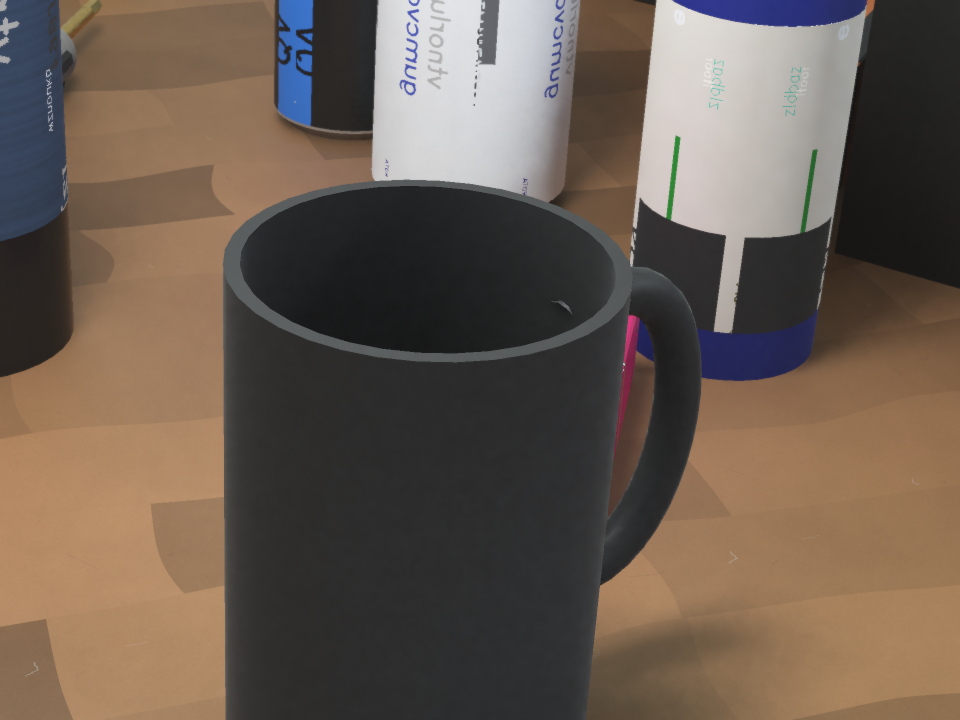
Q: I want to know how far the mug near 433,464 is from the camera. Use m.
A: approximately 0.333 meters
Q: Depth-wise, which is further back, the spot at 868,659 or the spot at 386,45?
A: the spot at 386,45
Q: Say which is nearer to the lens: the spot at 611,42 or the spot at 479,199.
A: the spot at 479,199
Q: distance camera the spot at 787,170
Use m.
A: approximately 0.522 meters
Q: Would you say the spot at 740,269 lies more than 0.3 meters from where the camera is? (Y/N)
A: Y
